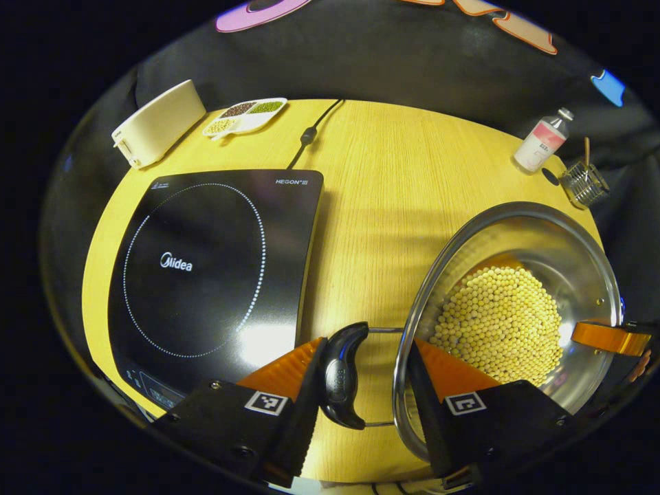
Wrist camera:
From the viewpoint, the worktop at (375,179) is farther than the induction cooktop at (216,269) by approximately 9 cm.
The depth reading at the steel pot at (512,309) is 13 cm.
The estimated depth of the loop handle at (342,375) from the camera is 10 cm.
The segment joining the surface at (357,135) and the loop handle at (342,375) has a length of 34 cm.
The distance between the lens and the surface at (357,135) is 30 cm.
